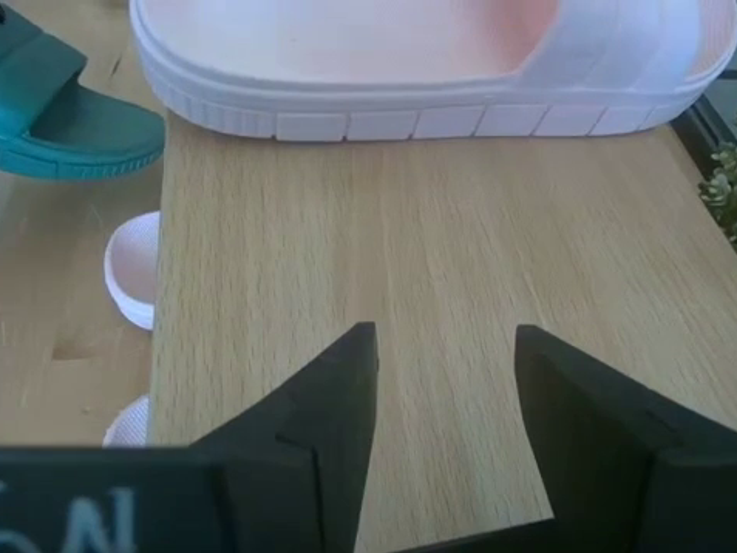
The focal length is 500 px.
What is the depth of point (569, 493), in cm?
8.0
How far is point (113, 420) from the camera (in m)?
0.26
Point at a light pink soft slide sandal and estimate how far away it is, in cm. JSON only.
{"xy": [291, 70], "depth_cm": 16.3}
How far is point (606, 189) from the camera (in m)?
0.19
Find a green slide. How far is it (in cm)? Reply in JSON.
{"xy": [2, 108], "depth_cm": 24.4}
